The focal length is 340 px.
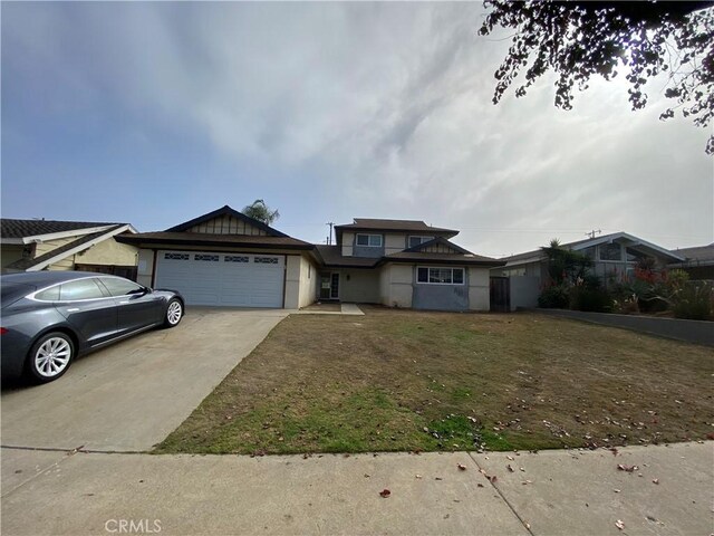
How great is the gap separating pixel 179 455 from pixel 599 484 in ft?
12.2

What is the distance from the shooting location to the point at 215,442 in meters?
3.41

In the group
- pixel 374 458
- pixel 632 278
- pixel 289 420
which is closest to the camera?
pixel 374 458

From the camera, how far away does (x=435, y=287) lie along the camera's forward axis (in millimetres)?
17938

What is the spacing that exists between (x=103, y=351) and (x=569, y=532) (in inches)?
289

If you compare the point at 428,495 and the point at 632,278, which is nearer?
the point at 428,495

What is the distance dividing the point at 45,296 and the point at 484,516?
21.0 feet

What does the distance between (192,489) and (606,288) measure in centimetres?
1815

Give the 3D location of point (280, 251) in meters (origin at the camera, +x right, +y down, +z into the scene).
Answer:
(-3.09, -0.65, 13.85)

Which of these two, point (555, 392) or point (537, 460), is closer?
point (537, 460)

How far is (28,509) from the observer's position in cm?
244

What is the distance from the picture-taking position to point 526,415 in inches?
167

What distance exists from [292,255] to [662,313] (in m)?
13.9

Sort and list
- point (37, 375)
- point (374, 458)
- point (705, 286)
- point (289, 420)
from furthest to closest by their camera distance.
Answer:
1. point (705, 286)
2. point (37, 375)
3. point (289, 420)
4. point (374, 458)

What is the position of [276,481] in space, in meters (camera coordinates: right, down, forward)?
(-0.66, 1.74, 2.80)

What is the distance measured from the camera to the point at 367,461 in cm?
314

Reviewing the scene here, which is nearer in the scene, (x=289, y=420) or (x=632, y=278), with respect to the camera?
(x=289, y=420)

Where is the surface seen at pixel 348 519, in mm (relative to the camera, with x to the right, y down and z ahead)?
(-58, 1742, 2375)

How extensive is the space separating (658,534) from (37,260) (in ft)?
65.4

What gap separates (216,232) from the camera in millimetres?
14633

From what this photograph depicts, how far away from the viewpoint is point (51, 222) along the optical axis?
56.4ft

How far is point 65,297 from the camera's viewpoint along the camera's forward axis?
5.47m

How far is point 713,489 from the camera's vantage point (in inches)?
114
